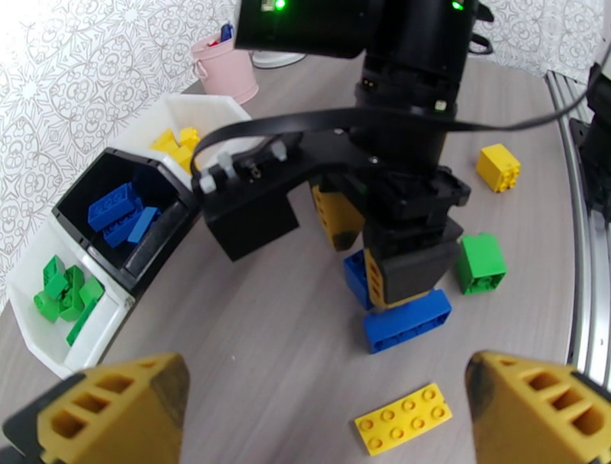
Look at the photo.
Q: To get the blue brick located at (117, 204) centred in the shot as soon as possible, should the camera turn left or right?
A: Left.
Q: Suppose the blue brick located at (117, 204) is slid to the right in the camera's view while the gripper stays still. Relative to the gripper, is the blue brick located at (117, 204) moving toward it or away from it?
A: Toward it.
Q: With a gradient filter shading the upper part of the frame, which of the blue lego located at (396, 326) or the yellow lego located at (397, 423) receives heavier shading?
A: The blue lego.
Q: If this image loads line by line from the top down, which of the yellow lego located at (397, 423) or the blue brick located at (117, 204) appears on screen first?
A: The blue brick.
Q: Is the gripper's horizontal pixel coordinate smaller or larger than the blue lego located at (396, 326)'s, when x is measured from the right edge of the camera image?
A: Larger.
Q: Moving your eyes downward from the top of the picture, which do you hit first: the blue brick located at (117, 204) or the blue lego located at (396, 326)?
A: The blue brick.
